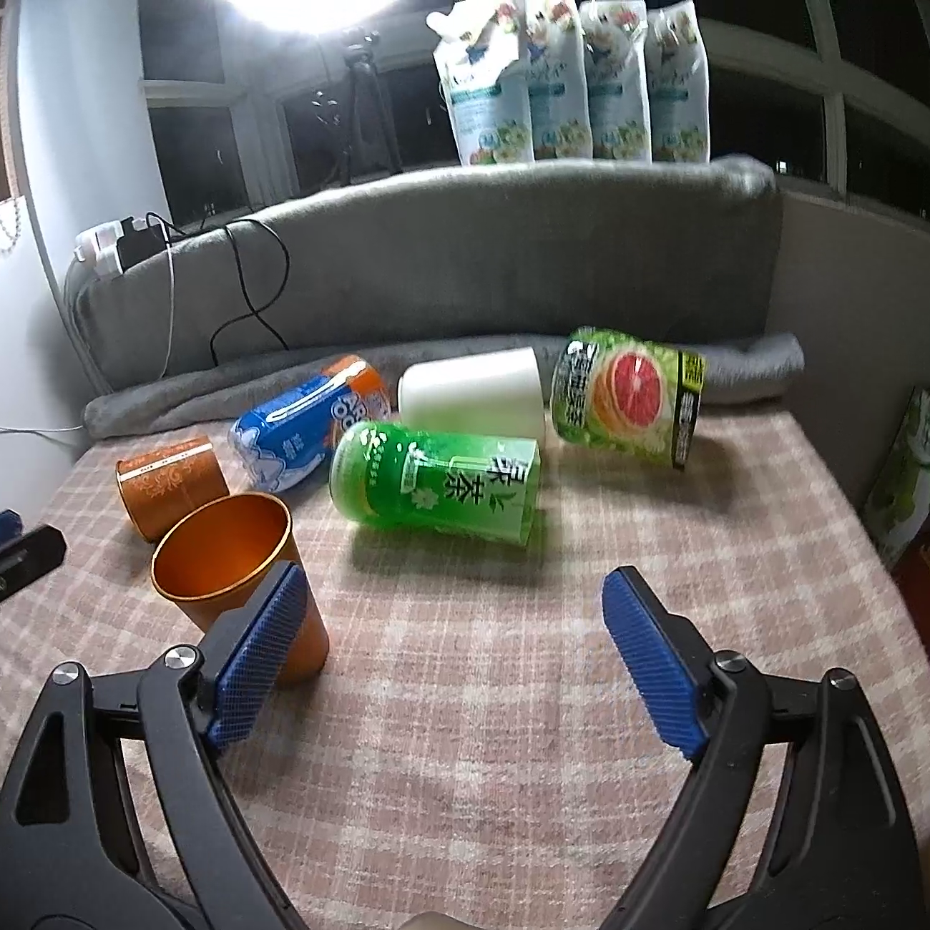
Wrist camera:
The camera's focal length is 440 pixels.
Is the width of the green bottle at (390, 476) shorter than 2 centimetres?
no
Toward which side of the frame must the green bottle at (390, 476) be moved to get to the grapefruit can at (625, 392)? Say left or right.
right
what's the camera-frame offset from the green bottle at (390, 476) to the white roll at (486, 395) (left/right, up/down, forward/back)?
5.5 centimetres to the right, 5.0 centimetres up and 4.1 centimetres forward
